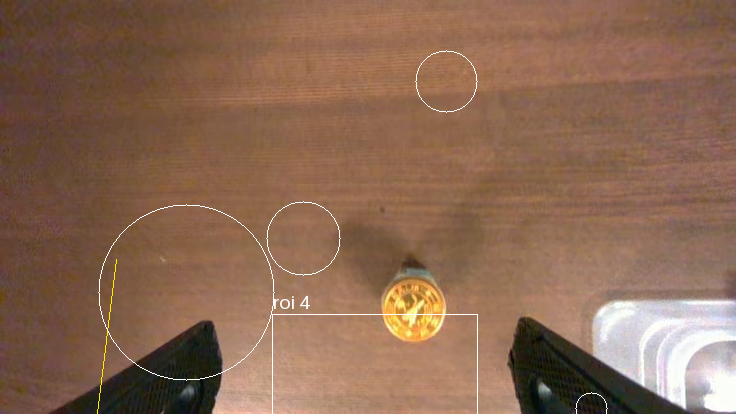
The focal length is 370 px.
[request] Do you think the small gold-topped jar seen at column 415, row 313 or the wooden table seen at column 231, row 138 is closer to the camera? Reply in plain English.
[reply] In the depth comparison of the small gold-topped jar seen at column 415, row 313 and the wooden table seen at column 231, row 138, the closer one is the small gold-topped jar.
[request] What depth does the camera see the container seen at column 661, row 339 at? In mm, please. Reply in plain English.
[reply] The container seen at column 661, row 339 lies at roughly 259 millimetres from the camera.
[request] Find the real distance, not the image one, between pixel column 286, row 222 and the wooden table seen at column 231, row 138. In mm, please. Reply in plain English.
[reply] A string stretched from pixel column 286, row 222 to the wooden table seen at column 231, row 138 would measure 88 millimetres.
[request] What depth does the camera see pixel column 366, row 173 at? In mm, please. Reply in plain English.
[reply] Pixel column 366, row 173 has a depth from the camera of 299 millimetres.
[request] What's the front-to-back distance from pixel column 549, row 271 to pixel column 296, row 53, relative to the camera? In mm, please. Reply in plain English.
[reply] Relative to the camera, pixel column 296, row 53 is deeper than pixel column 549, row 271 by 41 millimetres.
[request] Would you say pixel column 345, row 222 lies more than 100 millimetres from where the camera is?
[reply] yes
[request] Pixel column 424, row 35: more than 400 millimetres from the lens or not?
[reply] no
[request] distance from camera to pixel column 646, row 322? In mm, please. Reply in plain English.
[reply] Looking through the camera, pixel column 646, row 322 is about 261 millimetres away.
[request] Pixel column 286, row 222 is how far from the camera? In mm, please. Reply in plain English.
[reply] Measured from the camera, pixel column 286, row 222 is 306 millimetres away.
